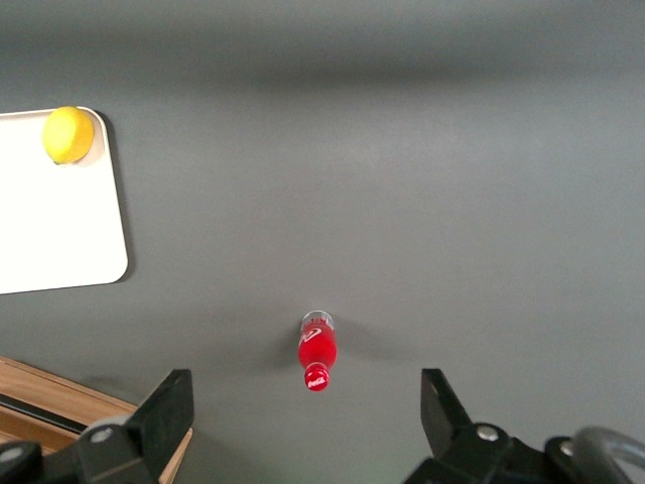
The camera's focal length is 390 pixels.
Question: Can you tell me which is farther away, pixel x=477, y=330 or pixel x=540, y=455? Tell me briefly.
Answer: As for pixel x=477, y=330 and pixel x=540, y=455, the farther away is pixel x=477, y=330.

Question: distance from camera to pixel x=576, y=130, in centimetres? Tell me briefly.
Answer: From the lens, pixel x=576, y=130 is about 60.8 centimetres away.

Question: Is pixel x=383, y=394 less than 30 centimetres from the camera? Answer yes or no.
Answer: No.

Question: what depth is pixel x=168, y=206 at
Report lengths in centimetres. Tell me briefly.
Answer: The range from the camera to pixel x=168, y=206 is 59.7 centimetres.

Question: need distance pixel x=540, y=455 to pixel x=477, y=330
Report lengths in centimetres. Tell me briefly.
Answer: The 3D distance between pixel x=540, y=455 and pixel x=477, y=330 comes to 59.3 centimetres.

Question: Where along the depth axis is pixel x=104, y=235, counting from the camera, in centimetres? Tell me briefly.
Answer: In camera coordinates, pixel x=104, y=235 has a depth of 59.9 centimetres.

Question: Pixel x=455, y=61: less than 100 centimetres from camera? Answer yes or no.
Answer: Yes.

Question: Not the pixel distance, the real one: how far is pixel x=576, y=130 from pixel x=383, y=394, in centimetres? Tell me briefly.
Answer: The 3D distance between pixel x=576, y=130 and pixel x=383, y=394 comes to 53.0 centimetres.

